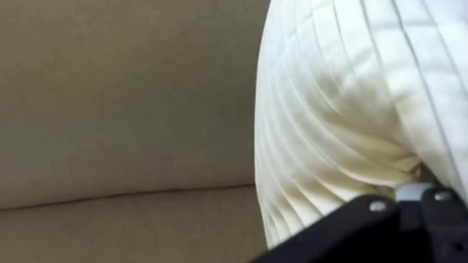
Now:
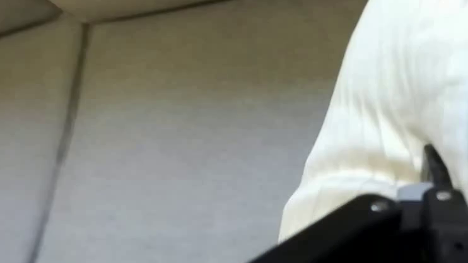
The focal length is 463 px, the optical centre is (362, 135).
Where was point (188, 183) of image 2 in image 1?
out of view
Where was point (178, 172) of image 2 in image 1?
out of view
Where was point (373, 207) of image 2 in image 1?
on the gripper
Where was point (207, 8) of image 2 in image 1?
[62, 211]
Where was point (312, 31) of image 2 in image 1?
[150, 240]
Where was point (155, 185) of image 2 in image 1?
out of view
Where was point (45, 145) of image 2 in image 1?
out of view
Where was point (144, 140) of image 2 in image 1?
out of view
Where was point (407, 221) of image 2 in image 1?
on the gripper
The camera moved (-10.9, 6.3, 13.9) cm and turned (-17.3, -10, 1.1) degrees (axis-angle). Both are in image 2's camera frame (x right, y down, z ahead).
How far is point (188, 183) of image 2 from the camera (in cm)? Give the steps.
Match in image 1: out of view, so can't triangulate
Depth ~ 50.6 cm
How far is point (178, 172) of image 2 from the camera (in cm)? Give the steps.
Match in image 1: out of view, so can't triangulate
Depth ~ 51.5 cm
